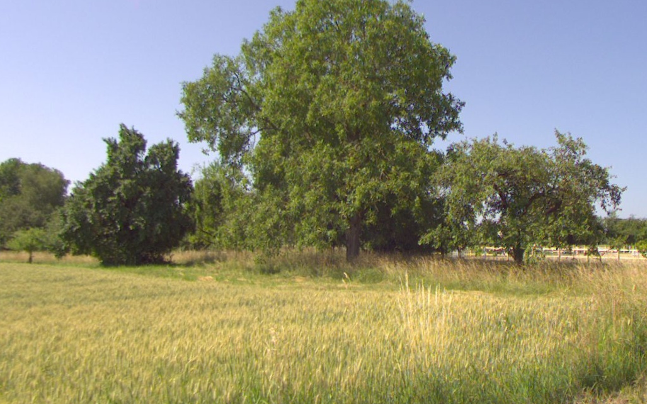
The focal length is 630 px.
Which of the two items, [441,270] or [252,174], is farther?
[252,174]

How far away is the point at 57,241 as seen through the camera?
35.6 m

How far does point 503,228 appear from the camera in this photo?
79.8ft

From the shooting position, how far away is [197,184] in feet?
152

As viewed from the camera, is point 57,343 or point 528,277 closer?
point 57,343

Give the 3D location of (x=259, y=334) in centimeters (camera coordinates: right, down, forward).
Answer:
(-70, 139, 678)

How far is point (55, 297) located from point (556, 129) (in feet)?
62.4

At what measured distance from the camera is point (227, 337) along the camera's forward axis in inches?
249

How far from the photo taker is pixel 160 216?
34099 millimetres

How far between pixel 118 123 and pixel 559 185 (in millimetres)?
24030

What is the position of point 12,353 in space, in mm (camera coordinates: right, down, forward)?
(-3043, 1434, 6220)

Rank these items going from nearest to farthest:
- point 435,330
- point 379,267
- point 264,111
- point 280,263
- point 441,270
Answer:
1. point 435,330
2. point 441,270
3. point 379,267
4. point 280,263
5. point 264,111

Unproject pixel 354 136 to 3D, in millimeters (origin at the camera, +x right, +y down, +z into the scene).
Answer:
(1655, -3240, 32486)

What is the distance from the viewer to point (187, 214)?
39.1 metres

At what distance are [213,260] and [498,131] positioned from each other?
16351 millimetres

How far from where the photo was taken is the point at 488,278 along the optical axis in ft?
73.6

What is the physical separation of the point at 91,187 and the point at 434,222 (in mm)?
18193

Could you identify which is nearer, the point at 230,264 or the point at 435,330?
the point at 435,330

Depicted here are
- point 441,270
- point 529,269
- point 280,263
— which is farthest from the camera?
point 280,263

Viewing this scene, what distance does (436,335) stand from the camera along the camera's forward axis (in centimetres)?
692

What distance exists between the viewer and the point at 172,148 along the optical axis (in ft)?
121

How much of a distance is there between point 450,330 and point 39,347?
4379mm

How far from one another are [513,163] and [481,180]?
1.30 meters
